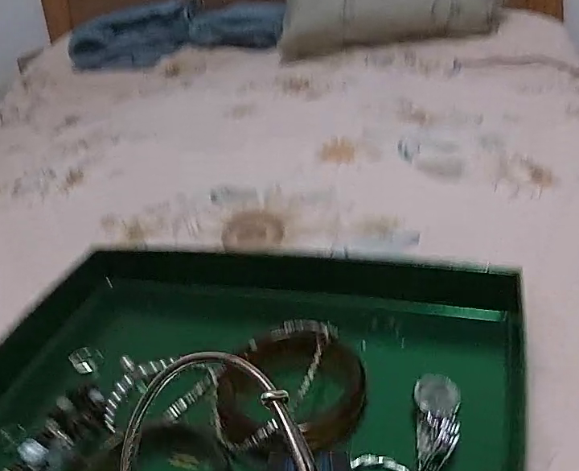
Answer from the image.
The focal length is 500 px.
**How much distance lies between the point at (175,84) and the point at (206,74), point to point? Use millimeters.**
85

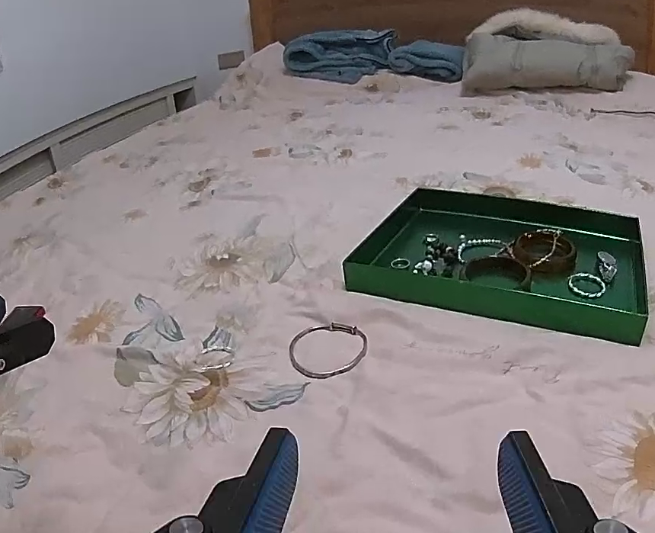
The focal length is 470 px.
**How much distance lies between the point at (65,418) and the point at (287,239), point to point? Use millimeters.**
348

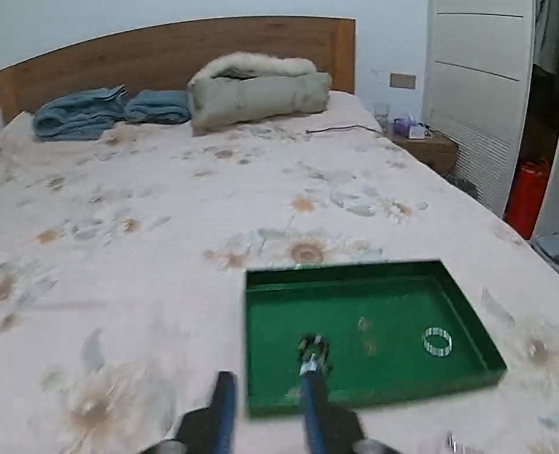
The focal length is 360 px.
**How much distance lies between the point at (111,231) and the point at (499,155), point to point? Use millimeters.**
1551

